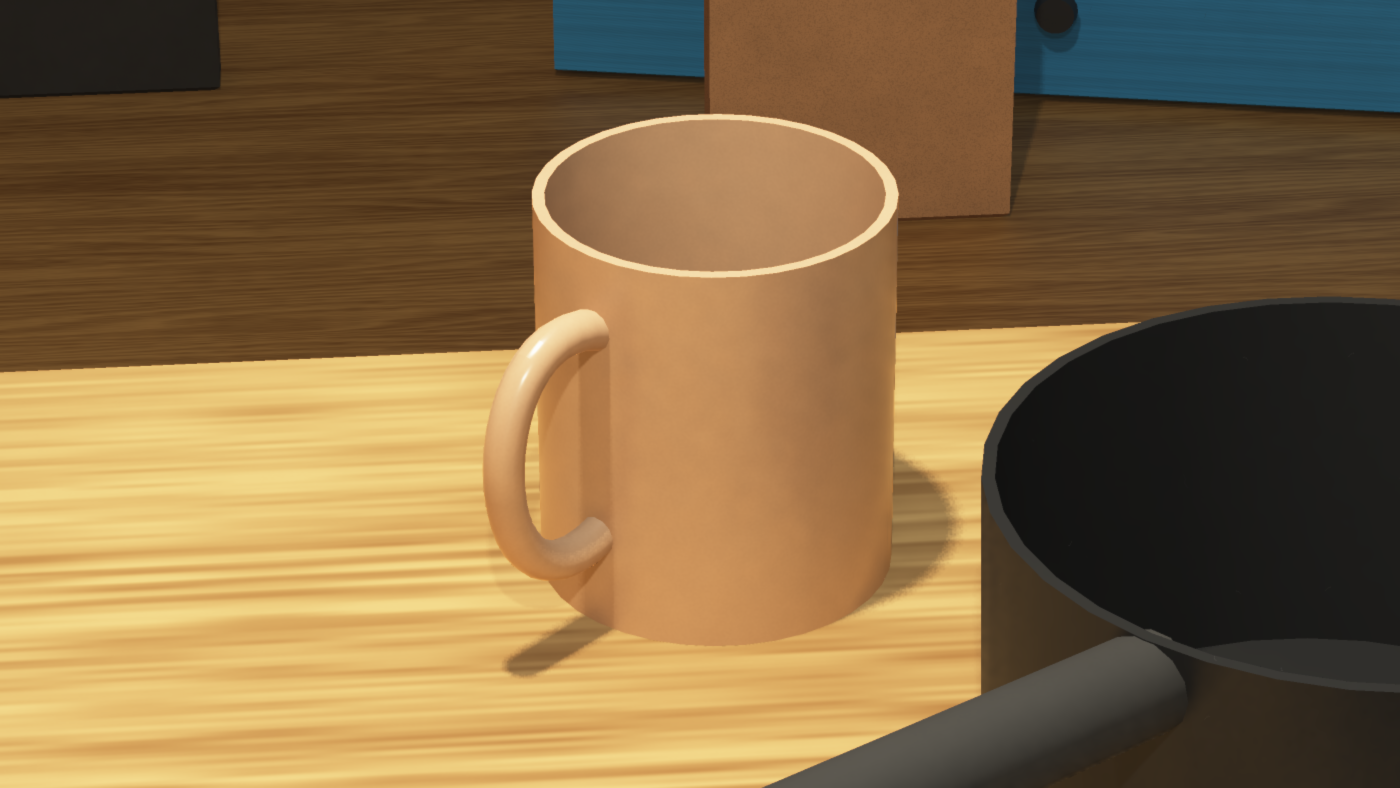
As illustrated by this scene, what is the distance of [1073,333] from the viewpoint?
47.00 inches

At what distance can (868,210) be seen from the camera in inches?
41.89

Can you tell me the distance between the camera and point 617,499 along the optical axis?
104.2 cm

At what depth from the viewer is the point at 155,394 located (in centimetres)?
116.6

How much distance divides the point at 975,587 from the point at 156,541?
209 mm

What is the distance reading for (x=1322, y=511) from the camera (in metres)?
1.032

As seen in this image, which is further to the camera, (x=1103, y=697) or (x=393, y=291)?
(x=393, y=291)

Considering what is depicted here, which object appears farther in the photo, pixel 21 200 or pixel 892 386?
pixel 21 200

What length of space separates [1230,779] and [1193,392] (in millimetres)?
151

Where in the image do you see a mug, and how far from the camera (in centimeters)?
[705,381], 101.8 centimeters

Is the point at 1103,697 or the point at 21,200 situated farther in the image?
the point at 21,200

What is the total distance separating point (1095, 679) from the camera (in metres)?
0.860

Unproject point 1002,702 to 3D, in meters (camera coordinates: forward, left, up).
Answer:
(0.842, -0.059, -0.060)

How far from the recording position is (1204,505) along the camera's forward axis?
3.367 feet

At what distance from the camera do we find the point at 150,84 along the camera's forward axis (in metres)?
2.800

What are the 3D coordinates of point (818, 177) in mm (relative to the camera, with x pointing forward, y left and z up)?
(1077, -30, 54)

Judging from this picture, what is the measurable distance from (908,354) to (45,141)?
163.8cm

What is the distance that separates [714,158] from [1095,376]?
0.140 m
